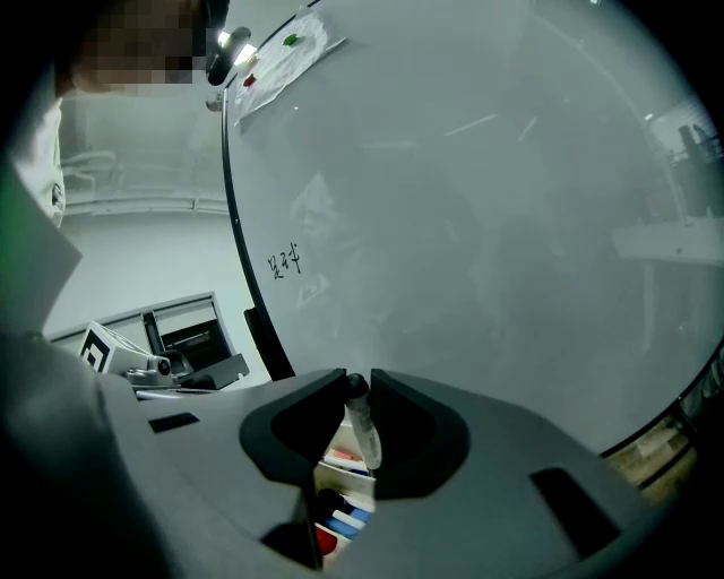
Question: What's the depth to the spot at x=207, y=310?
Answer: 64.0 inches

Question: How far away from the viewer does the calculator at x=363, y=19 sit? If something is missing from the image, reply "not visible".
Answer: not visible

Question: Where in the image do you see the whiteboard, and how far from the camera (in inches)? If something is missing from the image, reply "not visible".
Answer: x=485, y=204, 3.2 inches

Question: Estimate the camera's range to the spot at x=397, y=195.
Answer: 4.1 inches

